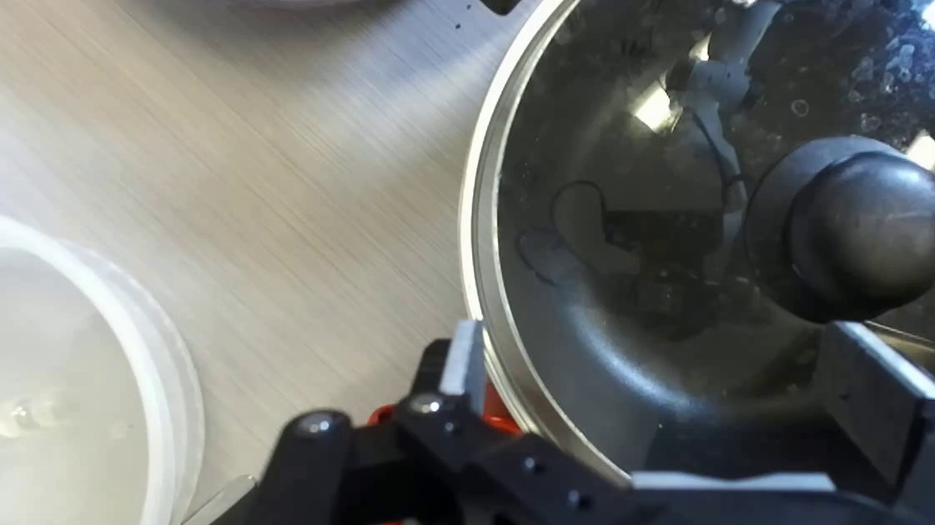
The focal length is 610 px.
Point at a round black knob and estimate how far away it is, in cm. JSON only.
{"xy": [869, 211], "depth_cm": 16.9}
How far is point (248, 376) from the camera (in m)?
0.357
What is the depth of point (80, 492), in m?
0.356
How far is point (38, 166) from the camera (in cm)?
36.1
